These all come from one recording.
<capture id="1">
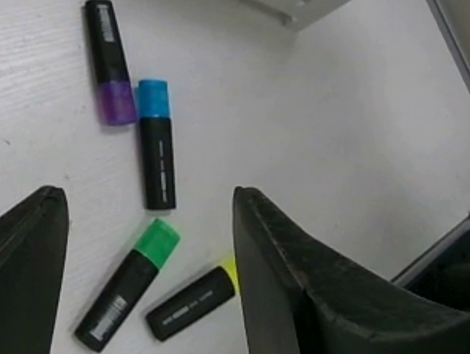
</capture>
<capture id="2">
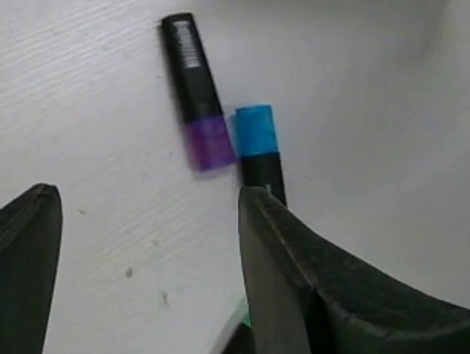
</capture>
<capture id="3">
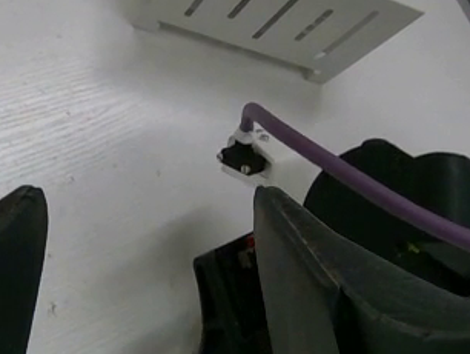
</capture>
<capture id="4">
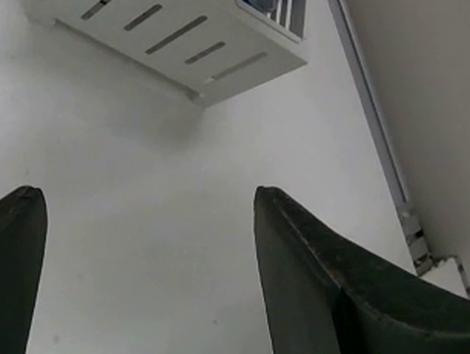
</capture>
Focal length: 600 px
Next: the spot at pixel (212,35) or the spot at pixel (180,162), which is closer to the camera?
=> The spot at pixel (212,35) is nearer.
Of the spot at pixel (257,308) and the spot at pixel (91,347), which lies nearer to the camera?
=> Looks like the spot at pixel (91,347).
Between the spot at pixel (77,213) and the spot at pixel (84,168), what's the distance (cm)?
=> Just about 3.6 cm.
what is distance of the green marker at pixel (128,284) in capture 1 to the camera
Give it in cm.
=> It's about 42.4 cm away.
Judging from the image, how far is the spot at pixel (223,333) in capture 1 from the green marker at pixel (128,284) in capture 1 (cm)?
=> Roughly 9.9 cm in a straight line.
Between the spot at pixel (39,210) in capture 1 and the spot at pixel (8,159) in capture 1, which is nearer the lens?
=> The spot at pixel (39,210) in capture 1 is closer to the camera.
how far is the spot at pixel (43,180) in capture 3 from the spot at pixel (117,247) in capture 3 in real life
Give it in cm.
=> About 7.0 cm, straight-line.
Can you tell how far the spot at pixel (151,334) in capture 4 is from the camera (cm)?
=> That's 48.7 cm.
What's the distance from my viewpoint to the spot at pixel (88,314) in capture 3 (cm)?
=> It's roughly 40.3 cm from the lens.
